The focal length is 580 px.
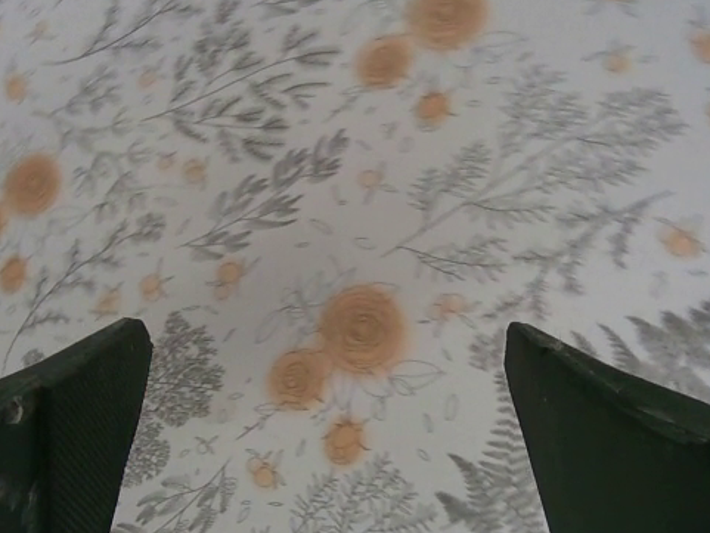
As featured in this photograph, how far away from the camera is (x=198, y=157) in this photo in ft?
1.058

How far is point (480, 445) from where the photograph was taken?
10.94 inches

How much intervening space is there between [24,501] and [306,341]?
21.2 centimetres

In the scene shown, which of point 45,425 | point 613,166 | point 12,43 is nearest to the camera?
point 45,425

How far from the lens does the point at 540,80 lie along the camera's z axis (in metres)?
0.294

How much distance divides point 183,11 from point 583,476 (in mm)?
331

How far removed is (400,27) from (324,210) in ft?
0.352

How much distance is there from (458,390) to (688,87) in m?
0.181

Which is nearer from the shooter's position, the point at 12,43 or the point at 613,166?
the point at 613,166

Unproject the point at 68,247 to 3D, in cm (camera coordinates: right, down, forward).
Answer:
(-16.9, -1.1, 33.0)

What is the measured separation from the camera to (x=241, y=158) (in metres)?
0.318

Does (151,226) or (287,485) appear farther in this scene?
(151,226)

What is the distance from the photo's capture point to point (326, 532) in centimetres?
28.5

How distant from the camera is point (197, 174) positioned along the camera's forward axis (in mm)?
321

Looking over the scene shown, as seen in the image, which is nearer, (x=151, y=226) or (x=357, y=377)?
(x=357, y=377)

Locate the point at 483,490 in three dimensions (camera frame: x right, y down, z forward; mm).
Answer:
(60, 105, 275)

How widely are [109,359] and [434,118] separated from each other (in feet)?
0.735

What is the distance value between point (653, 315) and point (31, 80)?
376mm

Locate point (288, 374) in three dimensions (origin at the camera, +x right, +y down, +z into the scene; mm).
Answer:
(-34, 56, 298)

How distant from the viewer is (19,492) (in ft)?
0.286

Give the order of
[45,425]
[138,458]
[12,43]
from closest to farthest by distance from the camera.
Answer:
1. [45,425]
2. [138,458]
3. [12,43]

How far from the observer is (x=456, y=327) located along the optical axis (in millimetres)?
286

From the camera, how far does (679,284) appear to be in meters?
0.272
